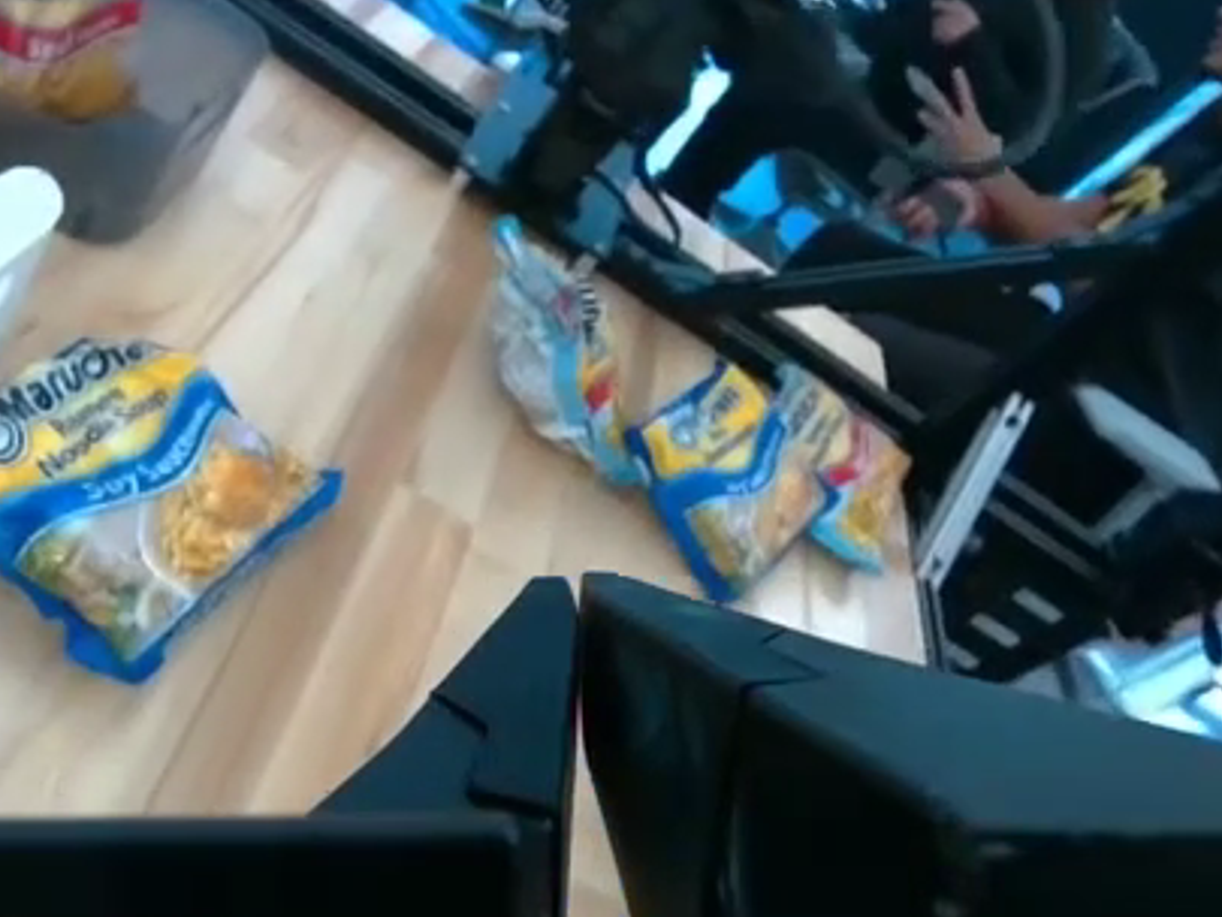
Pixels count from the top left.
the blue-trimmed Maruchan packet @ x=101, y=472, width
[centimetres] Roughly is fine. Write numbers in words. Eleven centimetres.
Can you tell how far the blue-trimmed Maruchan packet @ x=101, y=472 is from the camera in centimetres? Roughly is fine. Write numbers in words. Thirty-six centimetres.
